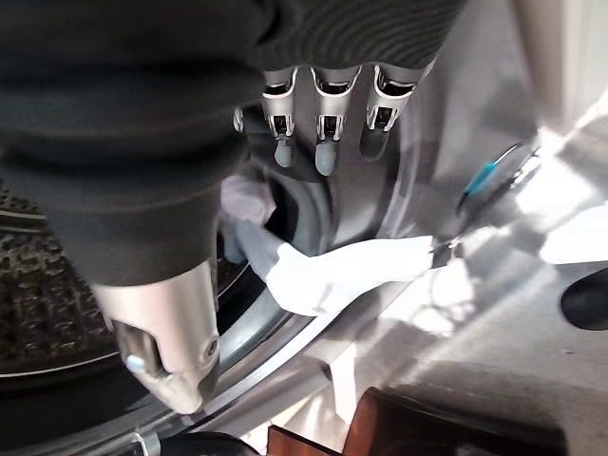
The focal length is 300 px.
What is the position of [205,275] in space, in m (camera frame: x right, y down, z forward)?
(-0.022, 0.008, 0.077)

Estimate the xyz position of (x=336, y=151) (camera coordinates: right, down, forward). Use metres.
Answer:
(0.027, -0.052, 0.171)

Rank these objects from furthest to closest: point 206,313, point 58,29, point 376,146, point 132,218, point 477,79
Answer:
point 477,79 > point 376,146 > point 206,313 > point 132,218 > point 58,29

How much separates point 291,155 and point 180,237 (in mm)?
130

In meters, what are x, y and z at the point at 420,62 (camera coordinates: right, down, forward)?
(0.031, -0.043, 0.072)

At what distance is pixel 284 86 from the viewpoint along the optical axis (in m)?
0.124

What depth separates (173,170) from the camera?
55 millimetres

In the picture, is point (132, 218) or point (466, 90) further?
point (466, 90)

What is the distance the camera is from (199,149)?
0.187 ft

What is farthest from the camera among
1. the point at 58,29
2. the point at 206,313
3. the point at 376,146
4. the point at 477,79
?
the point at 477,79

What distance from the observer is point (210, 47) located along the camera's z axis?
0.154 feet

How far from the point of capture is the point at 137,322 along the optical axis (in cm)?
7.5

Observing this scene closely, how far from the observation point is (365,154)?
0.157 metres

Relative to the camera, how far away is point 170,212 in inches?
2.38

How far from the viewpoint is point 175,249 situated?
0.066 metres

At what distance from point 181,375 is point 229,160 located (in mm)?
65

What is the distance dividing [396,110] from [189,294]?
110 mm

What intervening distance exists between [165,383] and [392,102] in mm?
127

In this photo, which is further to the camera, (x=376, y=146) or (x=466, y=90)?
(x=466, y=90)

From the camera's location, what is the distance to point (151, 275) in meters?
0.068

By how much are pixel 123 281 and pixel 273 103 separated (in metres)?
0.102

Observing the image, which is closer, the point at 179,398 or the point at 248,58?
the point at 248,58

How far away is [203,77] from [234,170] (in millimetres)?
19
